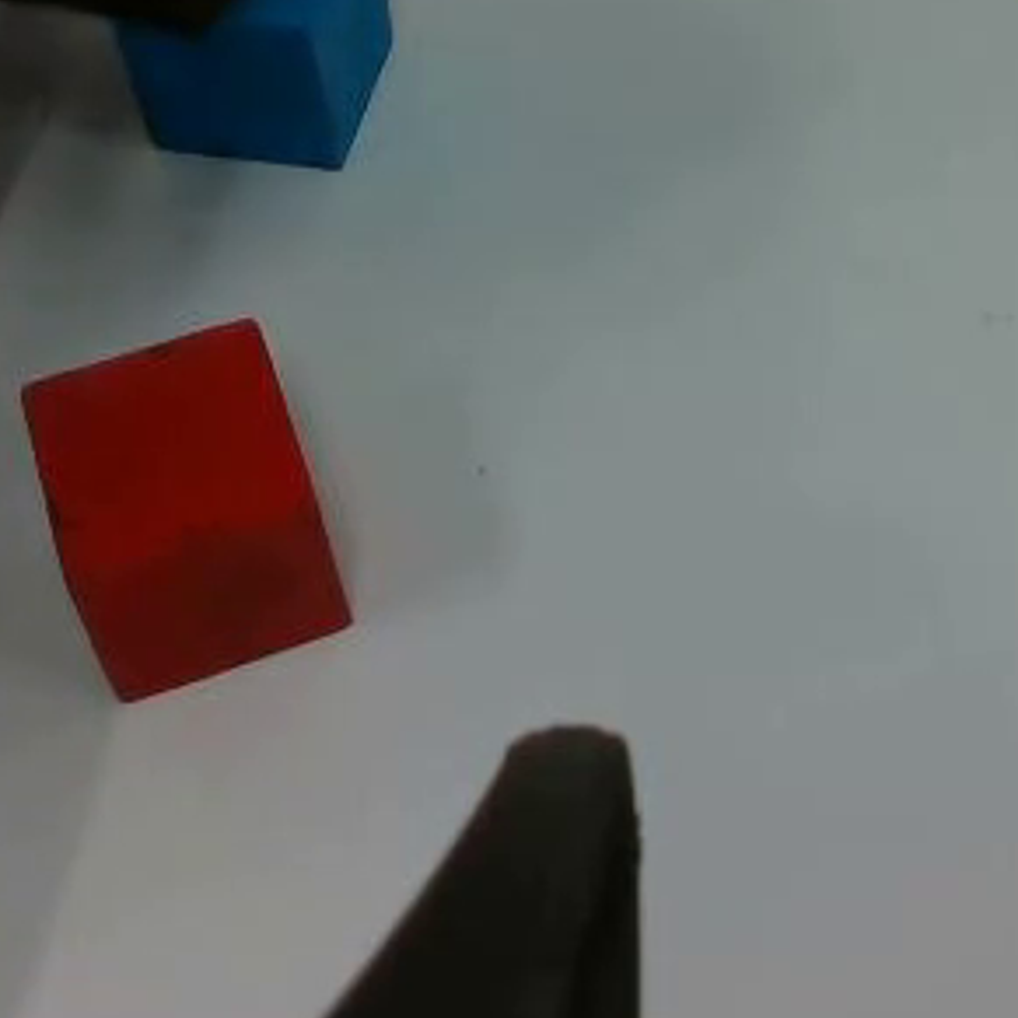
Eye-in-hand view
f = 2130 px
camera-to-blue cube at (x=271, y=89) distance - 504mm.
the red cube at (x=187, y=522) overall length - 65mm.
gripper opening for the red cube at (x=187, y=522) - 46mm.
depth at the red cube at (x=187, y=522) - 398mm.
